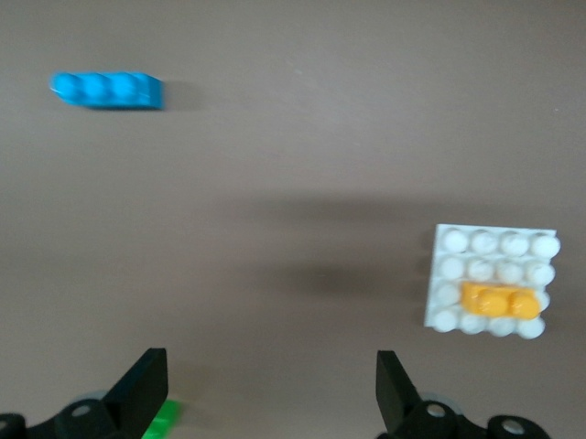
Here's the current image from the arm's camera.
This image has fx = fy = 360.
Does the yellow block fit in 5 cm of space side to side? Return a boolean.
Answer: True
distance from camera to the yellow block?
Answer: I'd say 37.1 cm.
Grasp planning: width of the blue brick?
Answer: I'd estimate 3.6 cm.
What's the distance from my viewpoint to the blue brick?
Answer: Roughly 35.7 cm.
